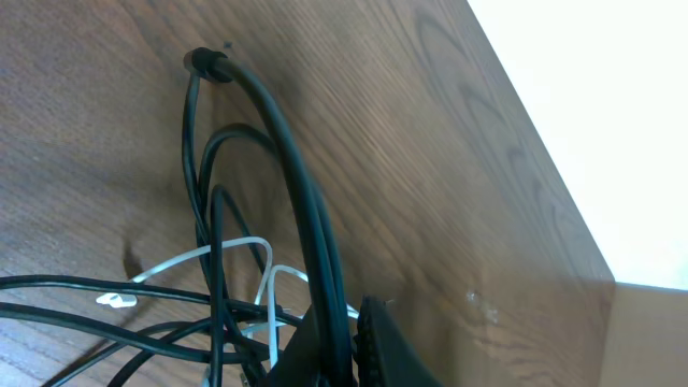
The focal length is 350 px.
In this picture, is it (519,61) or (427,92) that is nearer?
(427,92)

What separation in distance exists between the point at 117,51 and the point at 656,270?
0.98 meters

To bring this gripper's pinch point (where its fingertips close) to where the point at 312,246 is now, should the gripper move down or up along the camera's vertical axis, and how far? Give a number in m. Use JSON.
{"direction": "up", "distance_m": 0.022}

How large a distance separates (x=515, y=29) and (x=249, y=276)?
448 millimetres

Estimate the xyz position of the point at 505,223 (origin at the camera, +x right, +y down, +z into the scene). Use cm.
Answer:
(22.4, 4.1, 49.2)

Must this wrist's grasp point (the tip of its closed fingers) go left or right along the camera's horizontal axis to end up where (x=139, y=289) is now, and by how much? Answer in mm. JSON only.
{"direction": "left", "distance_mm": 122}

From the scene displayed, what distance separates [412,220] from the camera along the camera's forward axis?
0.36 m

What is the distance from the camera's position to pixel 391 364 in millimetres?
61

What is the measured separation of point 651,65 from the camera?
0.42 metres

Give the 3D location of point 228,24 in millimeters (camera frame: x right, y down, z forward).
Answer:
(-85, -121, 246)

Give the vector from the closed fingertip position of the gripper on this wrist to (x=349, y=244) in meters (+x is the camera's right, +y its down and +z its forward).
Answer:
(0.003, 0.011, 0.215)

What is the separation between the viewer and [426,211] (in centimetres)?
38.0

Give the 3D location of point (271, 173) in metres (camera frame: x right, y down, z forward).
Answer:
(-0.058, -0.015, 0.264)

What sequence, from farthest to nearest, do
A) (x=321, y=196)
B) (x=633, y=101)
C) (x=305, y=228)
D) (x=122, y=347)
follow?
(x=633, y=101), (x=321, y=196), (x=122, y=347), (x=305, y=228)

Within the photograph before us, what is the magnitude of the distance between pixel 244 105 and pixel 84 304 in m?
0.16

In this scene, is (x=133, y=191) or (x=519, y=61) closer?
(x=133, y=191)

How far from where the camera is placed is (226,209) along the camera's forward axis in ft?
0.79

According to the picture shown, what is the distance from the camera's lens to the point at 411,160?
1.205 feet

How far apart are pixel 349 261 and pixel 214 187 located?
134 millimetres

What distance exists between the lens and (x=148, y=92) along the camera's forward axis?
214mm

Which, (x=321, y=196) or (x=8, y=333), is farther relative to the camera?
(x=321, y=196)

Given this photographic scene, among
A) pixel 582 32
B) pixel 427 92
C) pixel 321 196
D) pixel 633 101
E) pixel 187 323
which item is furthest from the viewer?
pixel 633 101

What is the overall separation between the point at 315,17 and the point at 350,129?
0.323ft

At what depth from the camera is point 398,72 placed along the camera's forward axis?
1.174 ft

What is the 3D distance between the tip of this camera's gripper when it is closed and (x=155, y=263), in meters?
0.17

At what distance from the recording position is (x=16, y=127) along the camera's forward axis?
17.6cm

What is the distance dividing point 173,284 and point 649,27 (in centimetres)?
53.9
